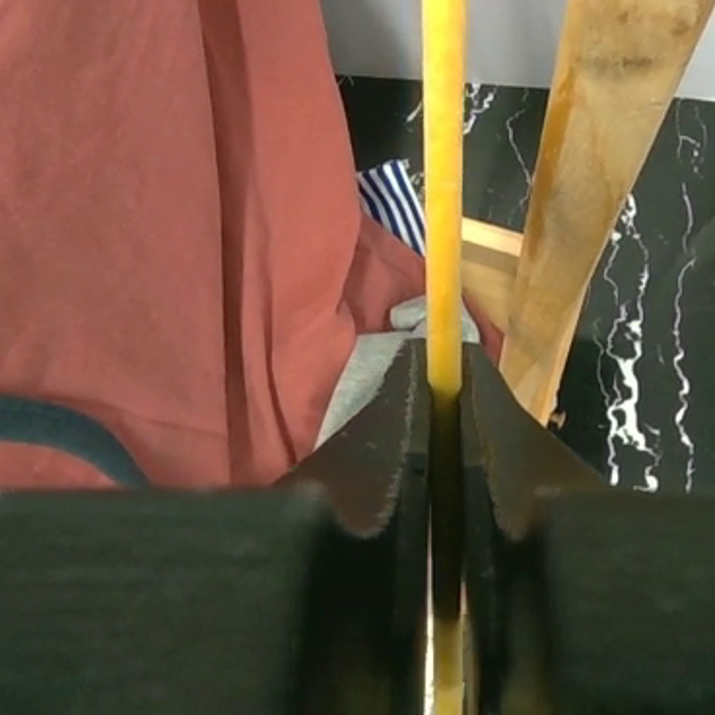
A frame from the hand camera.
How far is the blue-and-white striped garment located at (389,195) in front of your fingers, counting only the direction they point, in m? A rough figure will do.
0.27
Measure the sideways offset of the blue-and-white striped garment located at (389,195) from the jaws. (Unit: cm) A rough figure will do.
left 4
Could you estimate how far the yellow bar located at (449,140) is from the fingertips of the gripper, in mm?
63
